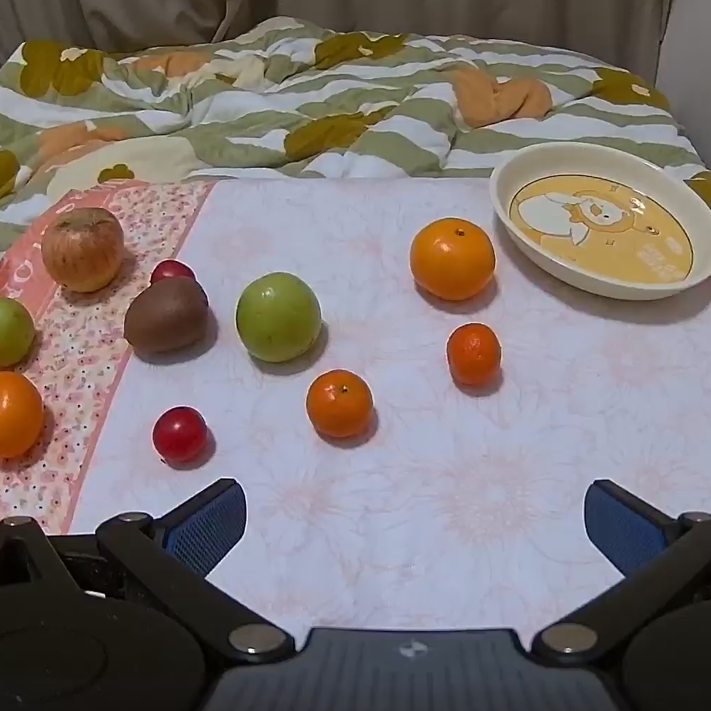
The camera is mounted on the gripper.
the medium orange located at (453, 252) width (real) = 5.7cm
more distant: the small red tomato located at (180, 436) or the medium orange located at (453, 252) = The medium orange
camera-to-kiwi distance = 31.7cm
